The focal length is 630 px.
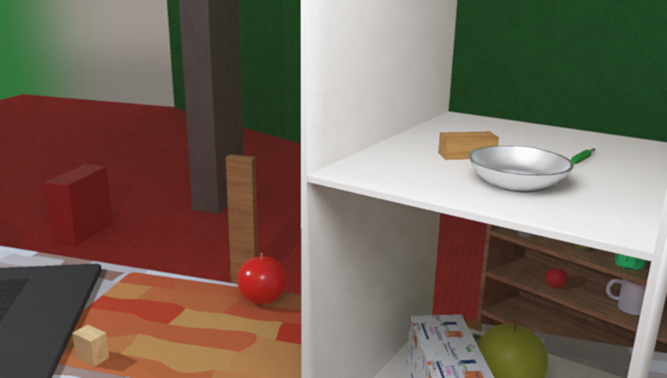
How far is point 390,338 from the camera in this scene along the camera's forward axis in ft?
2.600

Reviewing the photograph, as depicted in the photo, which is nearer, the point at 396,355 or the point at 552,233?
the point at 552,233

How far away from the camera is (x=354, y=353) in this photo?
2.330 feet

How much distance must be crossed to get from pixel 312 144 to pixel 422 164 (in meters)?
0.110

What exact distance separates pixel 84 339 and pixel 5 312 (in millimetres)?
184

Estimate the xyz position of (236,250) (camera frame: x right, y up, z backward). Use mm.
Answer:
(-402, -252, -2588)

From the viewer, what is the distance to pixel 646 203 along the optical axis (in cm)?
50.2

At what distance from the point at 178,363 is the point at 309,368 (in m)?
0.249

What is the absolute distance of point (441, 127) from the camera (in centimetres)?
72.8

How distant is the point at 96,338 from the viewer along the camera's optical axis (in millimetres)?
786

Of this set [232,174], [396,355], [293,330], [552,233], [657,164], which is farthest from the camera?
[232,174]

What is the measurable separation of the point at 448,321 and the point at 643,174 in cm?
29.7

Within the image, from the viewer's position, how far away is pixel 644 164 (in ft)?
1.978

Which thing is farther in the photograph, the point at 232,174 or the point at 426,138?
the point at 232,174

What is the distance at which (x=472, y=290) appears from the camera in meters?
2.642

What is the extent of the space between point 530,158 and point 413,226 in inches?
9.64

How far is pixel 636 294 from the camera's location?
1.659 meters

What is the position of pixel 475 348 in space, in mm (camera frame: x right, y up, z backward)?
(161, -181, -712)

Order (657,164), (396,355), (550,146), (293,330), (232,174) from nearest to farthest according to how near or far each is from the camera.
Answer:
(657,164), (550,146), (396,355), (293,330), (232,174)

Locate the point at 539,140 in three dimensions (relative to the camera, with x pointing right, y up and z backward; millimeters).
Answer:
(223, 52, -679)

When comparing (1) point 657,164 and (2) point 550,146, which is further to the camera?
(2) point 550,146

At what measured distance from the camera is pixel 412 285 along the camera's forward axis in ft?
2.694

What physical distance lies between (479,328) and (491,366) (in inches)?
6.89
